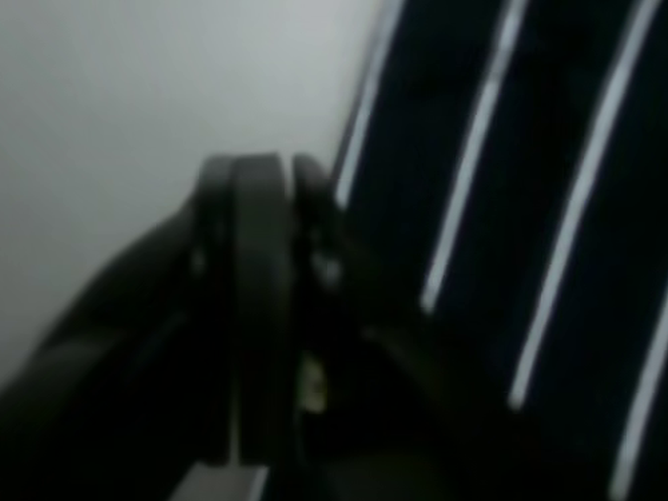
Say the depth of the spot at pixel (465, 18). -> 0.16 metres
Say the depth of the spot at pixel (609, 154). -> 0.16 metres
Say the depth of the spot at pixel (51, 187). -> 0.18 metres
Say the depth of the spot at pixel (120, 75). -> 0.18 metres
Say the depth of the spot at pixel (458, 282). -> 0.17 metres
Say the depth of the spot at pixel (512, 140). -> 0.16 metres
